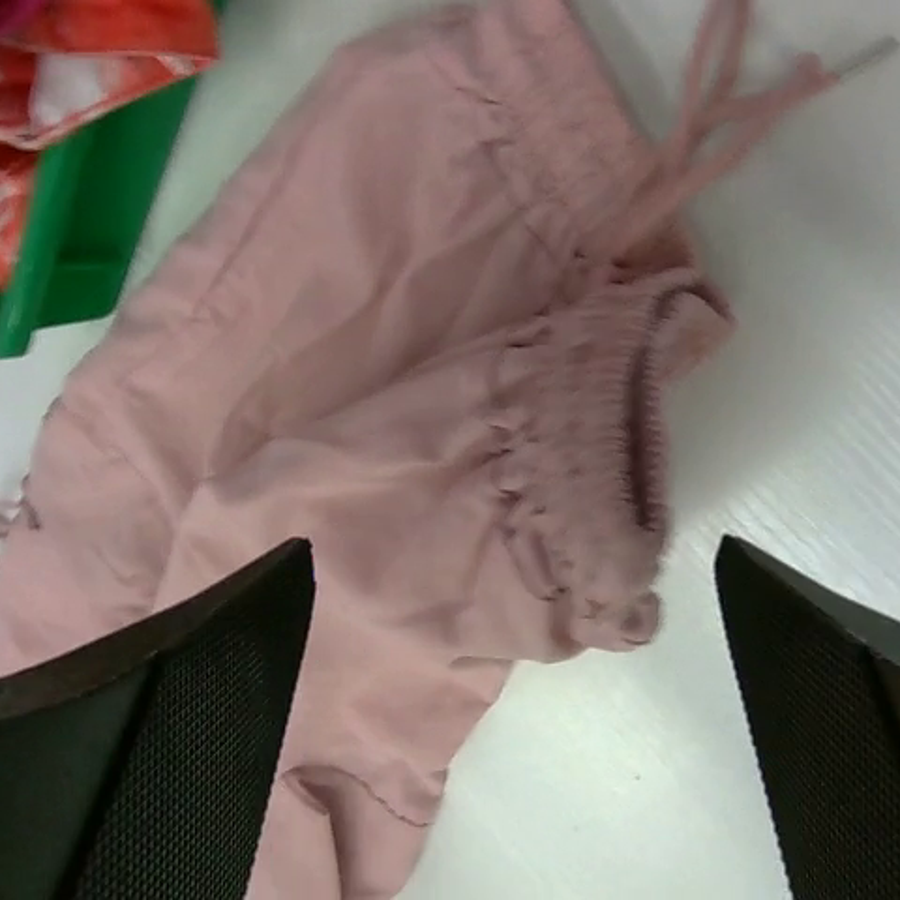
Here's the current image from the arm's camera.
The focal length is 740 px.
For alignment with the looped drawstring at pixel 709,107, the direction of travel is right.
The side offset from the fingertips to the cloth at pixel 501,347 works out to 0.3 centimeters left.
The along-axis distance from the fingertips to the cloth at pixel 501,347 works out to 7.7 centimeters.
